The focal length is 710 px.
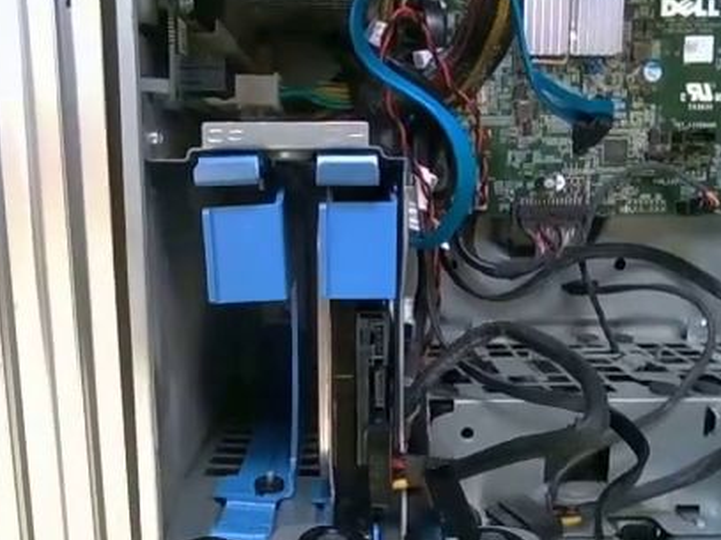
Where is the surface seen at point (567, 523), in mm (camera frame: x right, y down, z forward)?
(72, 88, 244)

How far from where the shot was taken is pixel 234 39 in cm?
23.8

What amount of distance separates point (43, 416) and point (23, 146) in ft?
0.447

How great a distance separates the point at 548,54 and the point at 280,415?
0.646ft

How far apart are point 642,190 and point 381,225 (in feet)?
0.621

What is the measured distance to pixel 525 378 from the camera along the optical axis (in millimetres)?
272

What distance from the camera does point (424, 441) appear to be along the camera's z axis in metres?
0.254

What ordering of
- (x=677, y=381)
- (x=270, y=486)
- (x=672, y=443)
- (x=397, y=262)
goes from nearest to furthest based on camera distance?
1. (x=397, y=262)
2. (x=270, y=486)
3. (x=672, y=443)
4. (x=677, y=381)

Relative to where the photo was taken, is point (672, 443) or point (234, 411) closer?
point (672, 443)

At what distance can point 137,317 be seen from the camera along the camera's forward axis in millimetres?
181

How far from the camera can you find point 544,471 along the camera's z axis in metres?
0.258

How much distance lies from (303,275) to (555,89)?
0.099 metres

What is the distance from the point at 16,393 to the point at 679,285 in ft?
1.100

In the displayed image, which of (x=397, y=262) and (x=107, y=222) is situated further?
(x=107, y=222)

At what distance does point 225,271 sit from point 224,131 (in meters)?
0.037

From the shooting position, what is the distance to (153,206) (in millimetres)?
184

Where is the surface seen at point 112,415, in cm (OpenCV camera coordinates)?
(-12.6, 7.4, 35.2)

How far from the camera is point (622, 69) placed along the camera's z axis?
32.0cm

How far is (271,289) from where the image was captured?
190 millimetres

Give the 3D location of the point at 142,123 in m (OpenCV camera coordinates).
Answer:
(-0.055, -0.037, 0.177)

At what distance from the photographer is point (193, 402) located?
0.245m

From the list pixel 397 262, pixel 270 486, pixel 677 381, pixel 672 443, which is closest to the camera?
pixel 397 262
